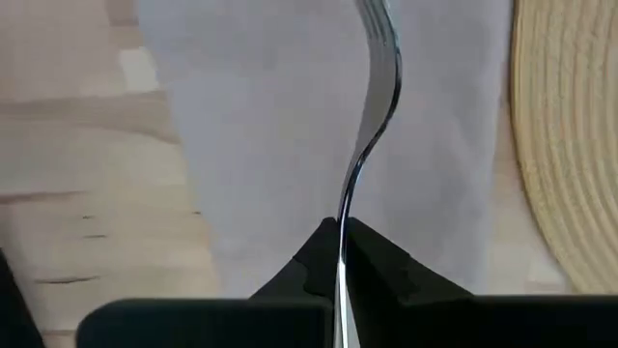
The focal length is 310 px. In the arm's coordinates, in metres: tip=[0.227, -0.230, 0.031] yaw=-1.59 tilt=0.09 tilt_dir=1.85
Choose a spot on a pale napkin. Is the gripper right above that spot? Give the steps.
Pale napkin: at (262, 145)
Spot straight below the gripper: (340, 190)
Offset right in the picture ≈ -0.035 m
Offset up in the picture ≈ 0.020 m
Picture right, in the arm's axes = (cos(yaw), sin(yaw)) = (cos(-1.59), sin(-1.59)) = (-0.019, -1.000)
Picture up, in the arm's axes = (-sin(yaw), cos(yaw)) = (1.000, -0.019)
Move = offset right × picture right + offset up × picture up = -0.035 × (-0.019, -1.000) + 0.020 × (1.000, -0.019) = (0.021, 0.035) m
New position = tip + move = (0.227, -0.230) + (0.021, 0.035) = (0.248, -0.195) m
Length of the move = √(0.021² + 0.035²) = 0.041 m
Lined up (within 0.02 m)? 0.041 ≥ 0.02, so no
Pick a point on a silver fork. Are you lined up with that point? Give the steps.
Silver fork: at (377, 88)
Spot straight below the gripper: (340, 190)
Offset right in the picture ≈ 0.013 m
Offset up in the picture ≈ 0.044 m
Picture right, in the arm's axes = (cos(yaw), sin(yaw)) = (cos(-1.59), sin(-1.59)) = (-0.019, -1.000)
Picture up, in the arm's axes = (-sin(yaw), cos(yaw)) = (1.000, -0.019)
Move = offset right × picture right + offset up × picture up = 0.013 × (-0.019, -1.000) + 0.044 × (1.000, -0.019) = (0.044, -0.014) m
New position = tip + move = (0.227, -0.230) + (0.044, -0.014) = (0.271, -0.244) m
Length of the move = √(0.044² + (-0.014)²) = 0.046 m
Lined up (within 0.02 m)? 0.046 ≥ 0.02, so no
